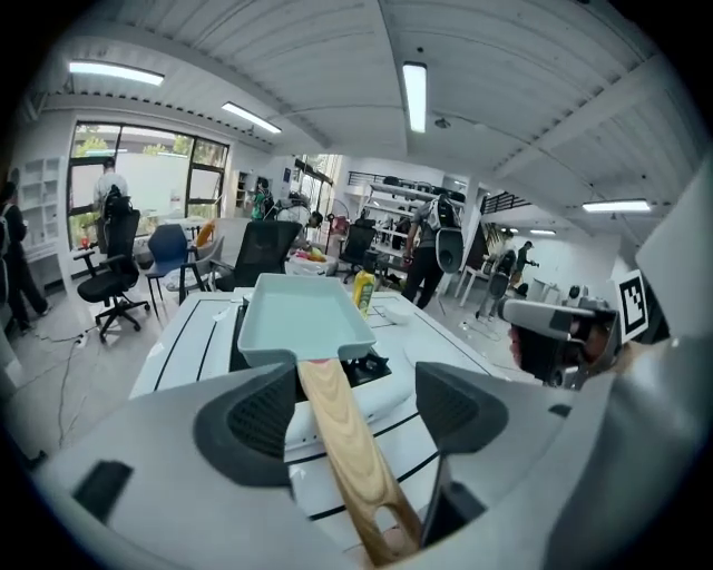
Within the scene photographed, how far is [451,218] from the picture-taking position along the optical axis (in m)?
1.665

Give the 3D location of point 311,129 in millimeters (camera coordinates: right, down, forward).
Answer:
(-910, -3064, 2586)

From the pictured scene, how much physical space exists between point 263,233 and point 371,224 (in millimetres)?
2340

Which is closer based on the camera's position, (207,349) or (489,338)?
(207,349)

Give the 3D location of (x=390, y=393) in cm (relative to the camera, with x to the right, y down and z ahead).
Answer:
(4.3, 14.4, 19.3)

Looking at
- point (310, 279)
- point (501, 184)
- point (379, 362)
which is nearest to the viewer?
point (379, 362)

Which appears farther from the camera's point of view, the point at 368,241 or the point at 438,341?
the point at 368,241

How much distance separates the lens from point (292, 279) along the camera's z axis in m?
0.311

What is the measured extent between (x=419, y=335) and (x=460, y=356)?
0.434ft

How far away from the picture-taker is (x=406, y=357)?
36.9 cm

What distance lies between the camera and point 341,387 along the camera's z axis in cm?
12.7

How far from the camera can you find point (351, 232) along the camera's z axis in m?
2.941

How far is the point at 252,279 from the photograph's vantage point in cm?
109.2

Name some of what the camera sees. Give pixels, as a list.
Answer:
- pan (300, 316)
- handle (345, 445)

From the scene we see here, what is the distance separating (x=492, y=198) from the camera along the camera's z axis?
19.417 ft

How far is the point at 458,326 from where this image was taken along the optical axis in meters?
2.254

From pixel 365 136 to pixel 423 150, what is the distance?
3.890ft

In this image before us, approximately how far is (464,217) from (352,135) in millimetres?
2768
